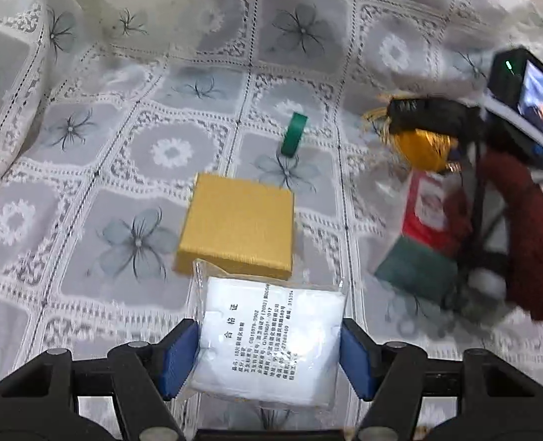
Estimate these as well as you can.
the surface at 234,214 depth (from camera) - 29.4 cm
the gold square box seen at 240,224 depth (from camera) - 28.8 cm
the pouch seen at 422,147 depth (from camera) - 36.6 cm
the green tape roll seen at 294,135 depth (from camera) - 39.5 cm
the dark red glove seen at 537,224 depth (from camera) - 20.2 cm
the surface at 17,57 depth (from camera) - 28.4 cm
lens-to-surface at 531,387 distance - 6.6 cm
